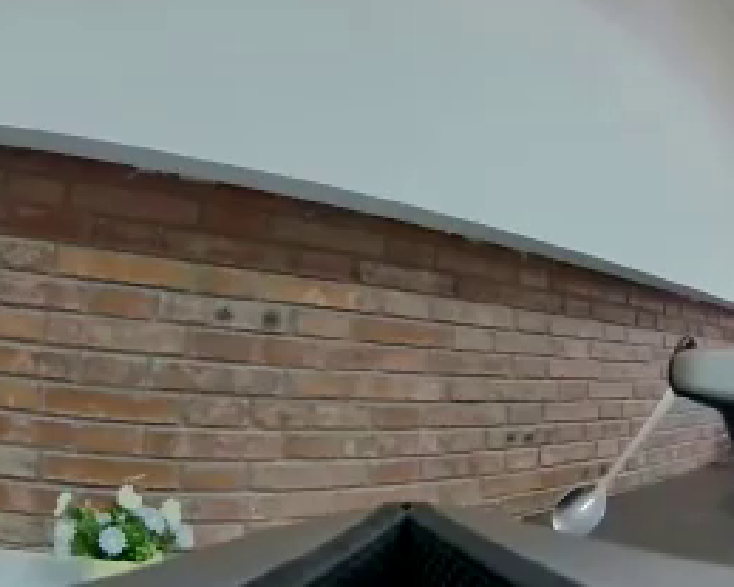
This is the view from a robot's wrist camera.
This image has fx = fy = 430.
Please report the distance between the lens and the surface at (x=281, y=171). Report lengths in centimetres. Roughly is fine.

approximately 66 cm

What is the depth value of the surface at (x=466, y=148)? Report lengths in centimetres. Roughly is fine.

approximately 81 cm

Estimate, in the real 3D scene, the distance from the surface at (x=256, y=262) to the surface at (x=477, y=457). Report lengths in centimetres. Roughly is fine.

approximately 65 cm

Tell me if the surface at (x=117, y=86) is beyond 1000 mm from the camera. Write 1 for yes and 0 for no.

0

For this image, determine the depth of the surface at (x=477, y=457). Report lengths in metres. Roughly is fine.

approximately 0.92 m

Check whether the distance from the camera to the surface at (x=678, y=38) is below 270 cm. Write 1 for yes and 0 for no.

1

